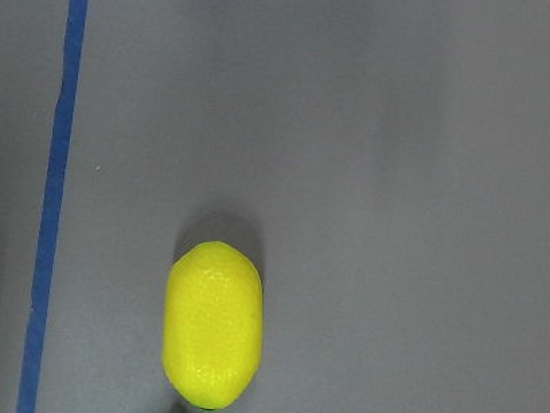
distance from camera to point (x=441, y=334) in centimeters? roughly 36.4cm
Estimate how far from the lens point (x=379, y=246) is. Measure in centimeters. roughly 35.9cm
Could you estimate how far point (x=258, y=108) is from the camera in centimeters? roughly 34.9cm
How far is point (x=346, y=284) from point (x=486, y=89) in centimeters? roughly 14.0cm
